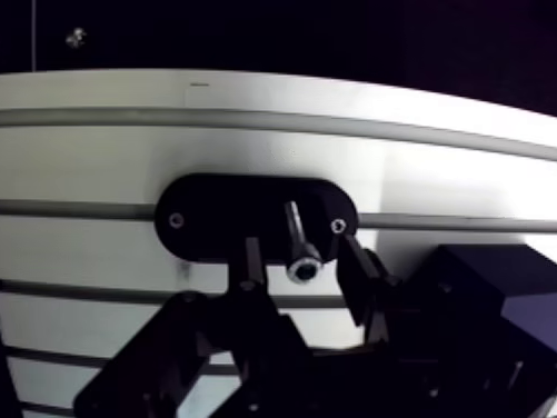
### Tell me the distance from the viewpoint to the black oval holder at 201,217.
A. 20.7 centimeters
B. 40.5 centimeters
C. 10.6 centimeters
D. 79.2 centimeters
A.

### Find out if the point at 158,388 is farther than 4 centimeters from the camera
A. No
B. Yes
B.

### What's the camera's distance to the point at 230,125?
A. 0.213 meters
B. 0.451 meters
A.

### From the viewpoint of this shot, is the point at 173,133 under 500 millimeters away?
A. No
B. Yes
B.

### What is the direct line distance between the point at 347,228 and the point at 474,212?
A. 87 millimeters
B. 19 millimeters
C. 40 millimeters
A.

